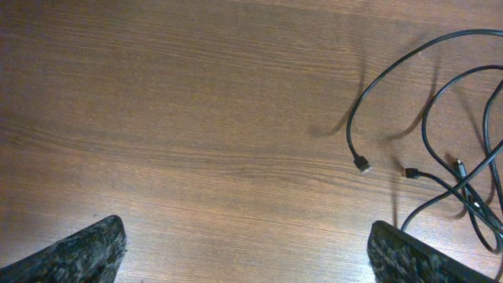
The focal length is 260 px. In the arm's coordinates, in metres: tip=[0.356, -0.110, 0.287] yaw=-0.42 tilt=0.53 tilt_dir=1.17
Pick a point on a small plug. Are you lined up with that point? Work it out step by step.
Small plug: at (360, 161)
Spot straight below the gripper: (253, 177)
Offset right in the image: about 0.160 m
Offset up in the image: about 0.027 m
Image right, in the arm's axes = (cos(yaw), sin(yaw)) = (cos(-0.42), sin(-0.42)) = (0.913, -0.408)
Image up, in the arm's axes = (-sin(yaw), cos(yaw)) = (0.408, 0.913)
Move = offset right * image right + offset up * image up = 0.160 * (0.913, -0.408) + 0.027 * (0.408, 0.913) = (0.157, -0.041) m
Goal = tip + move = (0.356, -0.110) + (0.157, -0.041) = (0.513, -0.151) m
Length of the move = sqrt(0.157^2 + (-0.041)^2) = 0.162 m
Lined up (within 0.02 m)? 0.162 >= 0.02, so no
